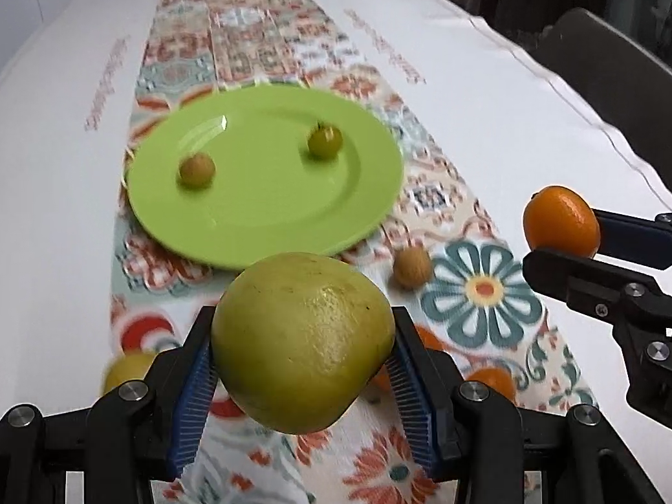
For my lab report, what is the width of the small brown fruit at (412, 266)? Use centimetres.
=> 2.5
